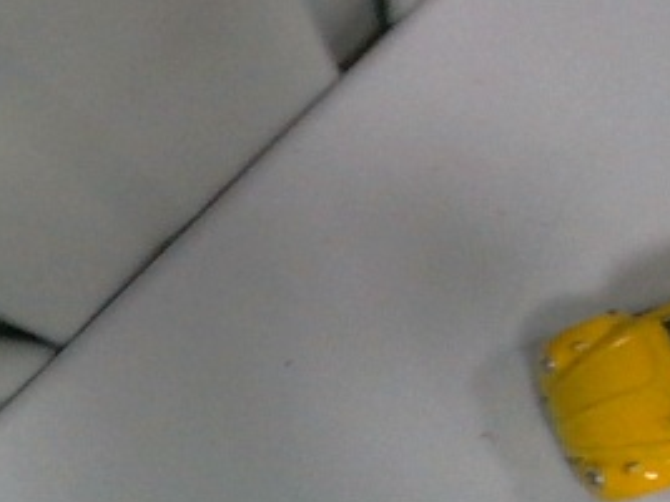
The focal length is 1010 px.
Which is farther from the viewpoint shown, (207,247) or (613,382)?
(207,247)

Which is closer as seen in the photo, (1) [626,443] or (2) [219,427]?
(1) [626,443]

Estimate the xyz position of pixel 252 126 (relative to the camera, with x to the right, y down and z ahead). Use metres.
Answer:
(-0.027, -0.040, 0.318)

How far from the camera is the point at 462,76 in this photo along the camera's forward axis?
1.120 ft

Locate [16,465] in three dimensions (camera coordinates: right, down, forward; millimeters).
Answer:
(-106, 72, 330)

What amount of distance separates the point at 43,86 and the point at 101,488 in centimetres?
15.5

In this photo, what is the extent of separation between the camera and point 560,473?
0.975 ft

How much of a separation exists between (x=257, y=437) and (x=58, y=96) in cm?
13.8

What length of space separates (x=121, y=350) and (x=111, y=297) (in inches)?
0.71

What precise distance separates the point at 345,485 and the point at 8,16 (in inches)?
7.03

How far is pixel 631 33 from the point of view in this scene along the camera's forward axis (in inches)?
13.16

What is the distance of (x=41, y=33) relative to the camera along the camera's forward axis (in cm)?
20.2

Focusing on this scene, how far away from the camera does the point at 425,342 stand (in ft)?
1.038

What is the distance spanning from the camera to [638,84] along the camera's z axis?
328 millimetres

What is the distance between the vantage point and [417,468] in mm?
306

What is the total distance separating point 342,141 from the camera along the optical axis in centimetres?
34.2

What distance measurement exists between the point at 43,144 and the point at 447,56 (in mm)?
160

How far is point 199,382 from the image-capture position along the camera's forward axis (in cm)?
32.7

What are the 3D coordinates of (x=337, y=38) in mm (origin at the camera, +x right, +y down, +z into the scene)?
(1, -69, 326)

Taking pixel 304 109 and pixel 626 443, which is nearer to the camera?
pixel 626 443
